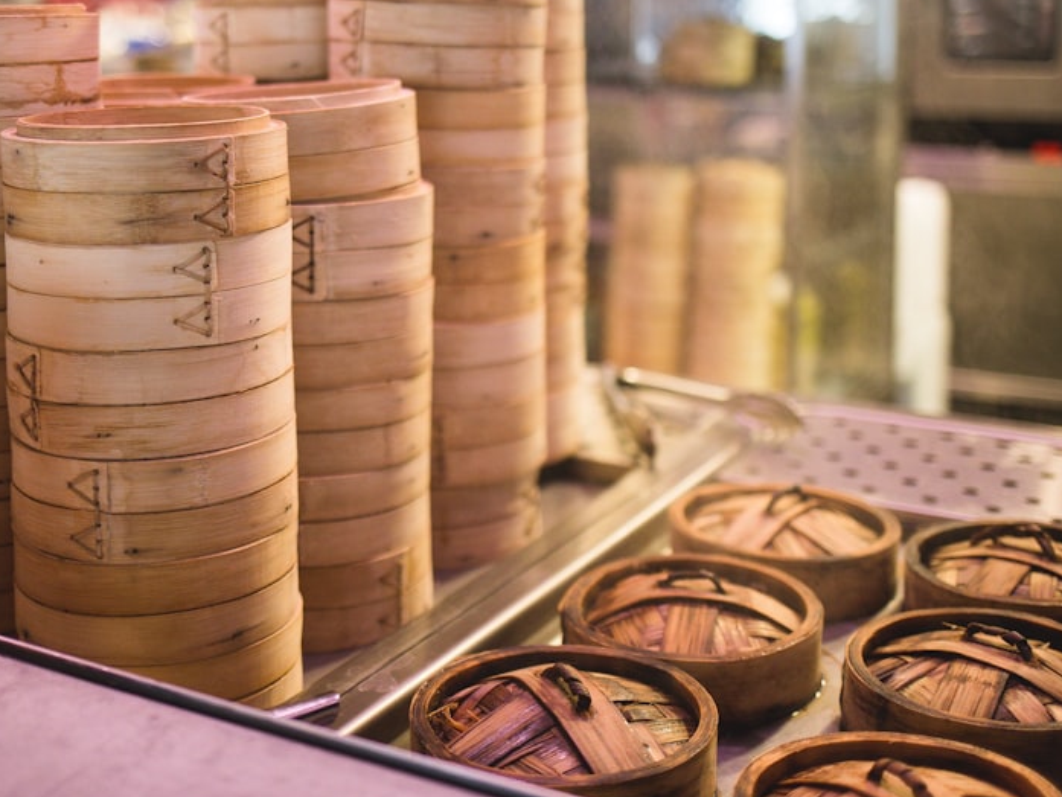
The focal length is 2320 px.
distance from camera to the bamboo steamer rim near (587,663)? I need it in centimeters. 137.4 cm
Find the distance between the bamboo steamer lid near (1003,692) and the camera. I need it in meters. 1.335 m
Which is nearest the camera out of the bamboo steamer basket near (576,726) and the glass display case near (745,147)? the bamboo steamer basket
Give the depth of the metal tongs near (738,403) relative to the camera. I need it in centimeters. 193.8 cm
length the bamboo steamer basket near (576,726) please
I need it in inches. 6.7 in
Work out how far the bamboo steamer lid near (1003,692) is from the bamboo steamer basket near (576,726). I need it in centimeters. 25.3 cm
